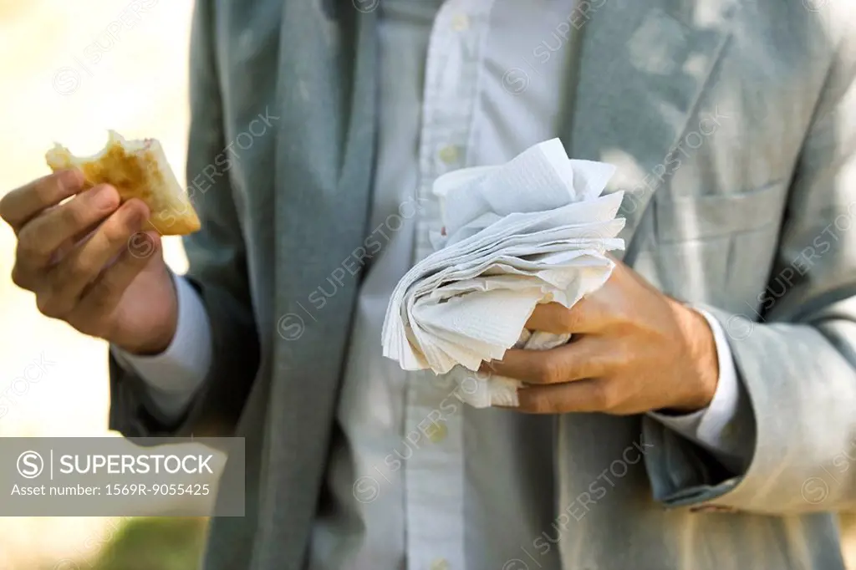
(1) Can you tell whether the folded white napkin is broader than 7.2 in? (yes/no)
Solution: no
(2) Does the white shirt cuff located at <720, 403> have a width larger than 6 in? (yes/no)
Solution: no
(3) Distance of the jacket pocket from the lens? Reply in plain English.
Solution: I'd estimate 33.8 in.
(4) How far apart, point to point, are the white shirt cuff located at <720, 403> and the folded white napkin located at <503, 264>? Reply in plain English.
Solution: Approximately 8.0 in.
